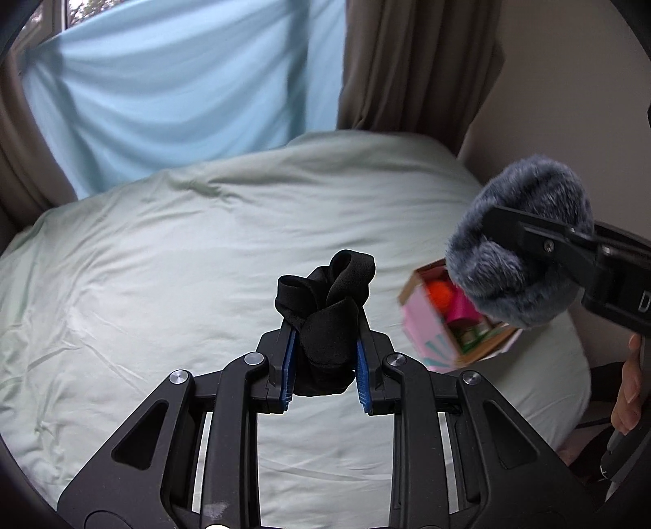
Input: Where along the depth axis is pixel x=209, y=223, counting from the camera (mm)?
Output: 532 millimeters.
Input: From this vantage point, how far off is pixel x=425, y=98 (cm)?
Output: 77 centimeters.
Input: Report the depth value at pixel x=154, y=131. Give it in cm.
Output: 69 centimeters.
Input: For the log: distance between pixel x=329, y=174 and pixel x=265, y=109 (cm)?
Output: 44 centimeters.
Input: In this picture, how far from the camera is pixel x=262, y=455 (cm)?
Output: 27 centimeters.
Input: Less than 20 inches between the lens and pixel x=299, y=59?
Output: No.
